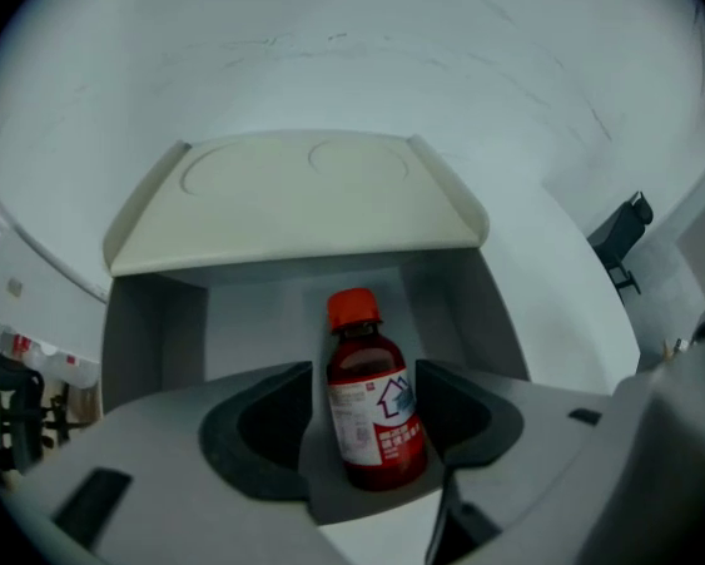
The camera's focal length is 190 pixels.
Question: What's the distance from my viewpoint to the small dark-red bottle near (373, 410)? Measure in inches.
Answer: 3.0

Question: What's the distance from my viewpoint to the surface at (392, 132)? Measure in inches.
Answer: 10.3

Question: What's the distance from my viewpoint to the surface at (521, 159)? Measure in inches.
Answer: 12.8

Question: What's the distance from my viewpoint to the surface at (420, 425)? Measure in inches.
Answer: 3.2

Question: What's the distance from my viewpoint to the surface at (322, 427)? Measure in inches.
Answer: 3.8

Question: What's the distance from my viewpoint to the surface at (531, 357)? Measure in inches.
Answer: 5.0

